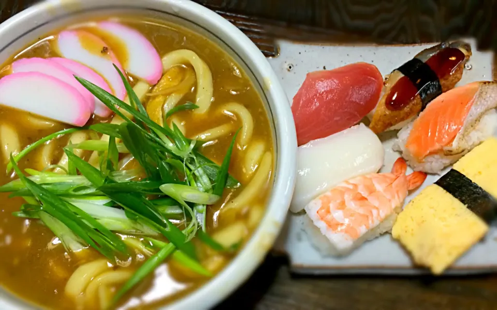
Operator: Work out how far the sliced green onion at 39,144 is from the camera's viewpoint. [centimetres] Roughly is fine.
Robot: Roughly 32 cm.
Operator: Check whether the width of the orange salmon slice at 441,121 is under 1 cm.
Robot: No
Operator: In this image, which is closer: the red tuna slice at 335,99 or the kamaboko slice at 52,72?
Robot: The kamaboko slice is closer to the camera.
